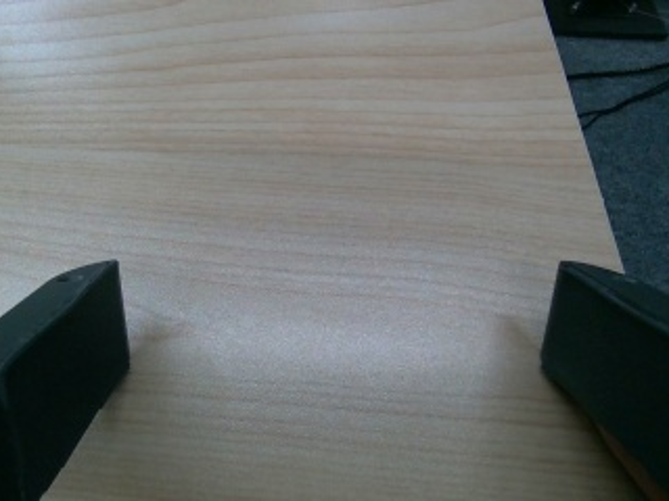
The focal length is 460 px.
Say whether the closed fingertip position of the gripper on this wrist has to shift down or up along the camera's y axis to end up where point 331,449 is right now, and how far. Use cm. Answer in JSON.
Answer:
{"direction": "down", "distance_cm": 3.1}

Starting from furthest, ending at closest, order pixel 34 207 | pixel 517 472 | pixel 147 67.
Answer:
pixel 147 67 > pixel 34 207 > pixel 517 472

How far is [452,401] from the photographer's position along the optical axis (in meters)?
0.095

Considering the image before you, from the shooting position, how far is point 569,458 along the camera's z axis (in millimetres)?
91

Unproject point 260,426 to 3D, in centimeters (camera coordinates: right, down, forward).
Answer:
(-1.5, 3.5, 9.0)

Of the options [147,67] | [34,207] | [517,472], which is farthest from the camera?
[147,67]

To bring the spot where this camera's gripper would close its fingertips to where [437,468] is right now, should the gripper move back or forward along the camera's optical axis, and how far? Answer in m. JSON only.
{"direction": "back", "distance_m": 0.024}

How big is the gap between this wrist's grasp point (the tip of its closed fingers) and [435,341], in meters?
0.028

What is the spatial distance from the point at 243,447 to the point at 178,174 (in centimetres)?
7.0

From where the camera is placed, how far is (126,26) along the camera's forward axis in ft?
0.482

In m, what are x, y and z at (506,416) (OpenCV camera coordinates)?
(0.034, 0.033, 0.094)

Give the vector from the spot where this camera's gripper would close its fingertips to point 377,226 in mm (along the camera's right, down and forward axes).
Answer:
(11, -14, 1)

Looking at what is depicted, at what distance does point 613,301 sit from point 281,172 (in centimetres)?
7.9

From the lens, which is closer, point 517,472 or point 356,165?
point 517,472

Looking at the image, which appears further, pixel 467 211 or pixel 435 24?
pixel 435 24

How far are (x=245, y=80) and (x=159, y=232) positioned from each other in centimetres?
5.7

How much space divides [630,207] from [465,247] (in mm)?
963

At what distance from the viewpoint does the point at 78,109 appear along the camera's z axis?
12.7 cm

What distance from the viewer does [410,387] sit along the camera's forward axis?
9.6 cm

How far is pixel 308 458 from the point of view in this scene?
0.288 feet

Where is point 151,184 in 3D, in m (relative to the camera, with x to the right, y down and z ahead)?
(-0.048, -0.017, 0.116)

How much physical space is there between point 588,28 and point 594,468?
1.351 m

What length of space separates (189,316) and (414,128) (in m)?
0.080

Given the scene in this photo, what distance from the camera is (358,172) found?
0.121 meters

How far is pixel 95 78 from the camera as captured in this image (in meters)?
0.135

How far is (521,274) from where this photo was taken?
4.30 inches

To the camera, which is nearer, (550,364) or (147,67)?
(550,364)
